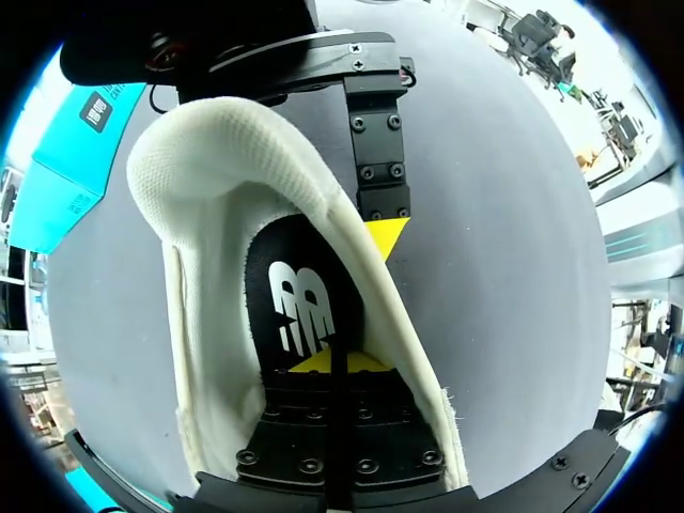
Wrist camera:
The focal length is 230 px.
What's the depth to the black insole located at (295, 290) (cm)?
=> It's 10.9 cm away.
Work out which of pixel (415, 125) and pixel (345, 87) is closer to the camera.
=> Pixel (345, 87) is closer to the camera.
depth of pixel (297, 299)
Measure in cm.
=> Depth: 11.0 cm.
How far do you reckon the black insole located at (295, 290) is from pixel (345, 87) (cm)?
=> I'd say 9.2 cm.
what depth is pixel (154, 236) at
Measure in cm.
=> Its depth is about 14.4 cm.
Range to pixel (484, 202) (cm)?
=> It's about 15.2 cm away.
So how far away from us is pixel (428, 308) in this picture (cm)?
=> Close to 13.9 cm.
